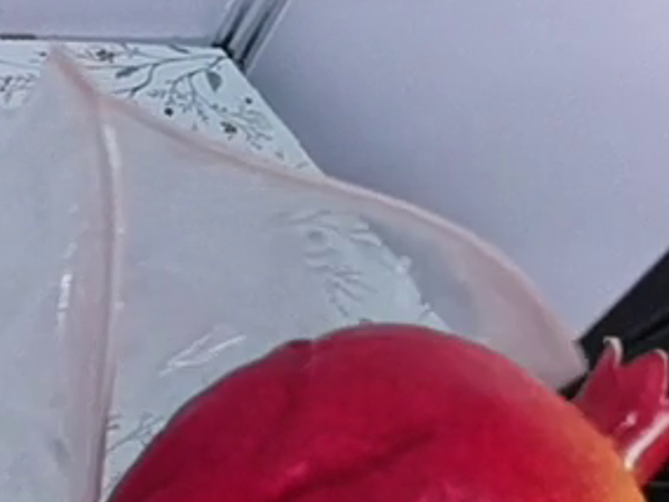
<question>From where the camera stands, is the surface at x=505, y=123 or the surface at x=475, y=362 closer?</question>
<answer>The surface at x=475, y=362 is the nearer one.</answer>
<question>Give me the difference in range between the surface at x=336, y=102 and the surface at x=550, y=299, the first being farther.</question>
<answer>My estimate is 101 mm.</answer>
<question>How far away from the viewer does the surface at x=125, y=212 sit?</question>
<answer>The camera is 448 mm from the surface at x=125, y=212.</answer>
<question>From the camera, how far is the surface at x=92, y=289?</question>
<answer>It's roughly 396 mm from the lens.</answer>
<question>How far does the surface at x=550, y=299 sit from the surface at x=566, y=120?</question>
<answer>roughly 129 mm</answer>
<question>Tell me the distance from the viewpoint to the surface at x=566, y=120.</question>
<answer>Close to 540 mm.</answer>
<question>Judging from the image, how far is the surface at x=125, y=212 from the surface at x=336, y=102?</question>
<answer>About 270 mm, straight-line.</answer>
